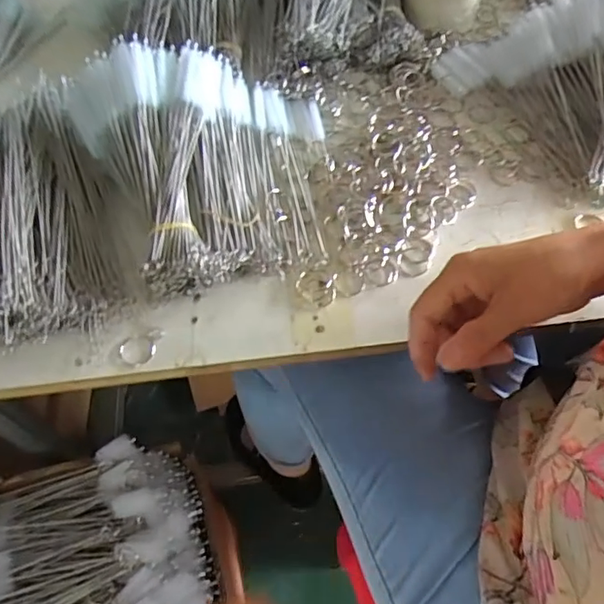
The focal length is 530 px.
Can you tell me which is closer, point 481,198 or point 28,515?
point 481,198

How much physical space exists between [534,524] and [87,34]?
0.610m

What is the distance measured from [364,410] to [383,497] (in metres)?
0.066

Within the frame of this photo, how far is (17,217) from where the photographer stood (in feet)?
1.293

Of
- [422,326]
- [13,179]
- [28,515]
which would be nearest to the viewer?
[422,326]

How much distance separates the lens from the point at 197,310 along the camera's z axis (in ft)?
1.297

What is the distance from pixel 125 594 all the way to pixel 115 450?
0.145m

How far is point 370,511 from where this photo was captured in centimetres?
40.6

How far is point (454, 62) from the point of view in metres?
0.520

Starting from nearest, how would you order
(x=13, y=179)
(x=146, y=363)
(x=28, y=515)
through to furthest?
(x=146, y=363)
(x=13, y=179)
(x=28, y=515)

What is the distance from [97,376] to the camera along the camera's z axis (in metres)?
0.372

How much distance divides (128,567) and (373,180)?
1.474ft

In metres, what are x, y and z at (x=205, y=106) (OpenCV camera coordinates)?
(-0.082, -0.167, 0.453)

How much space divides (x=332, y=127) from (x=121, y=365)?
0.941ft

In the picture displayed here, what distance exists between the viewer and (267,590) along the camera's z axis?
95.2 cm

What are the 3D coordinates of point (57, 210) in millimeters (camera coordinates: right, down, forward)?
(-192, -72, 417)

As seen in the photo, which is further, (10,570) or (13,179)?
(10,570)

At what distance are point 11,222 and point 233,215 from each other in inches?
6.44

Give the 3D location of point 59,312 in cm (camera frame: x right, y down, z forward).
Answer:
(-16.8, 0.7, 36.7)

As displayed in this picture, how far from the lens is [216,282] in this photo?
0.400m

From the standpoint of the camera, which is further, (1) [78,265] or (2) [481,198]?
(2) [481,198]

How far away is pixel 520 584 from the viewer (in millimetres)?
329

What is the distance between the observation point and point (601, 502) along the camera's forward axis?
0.653 feet
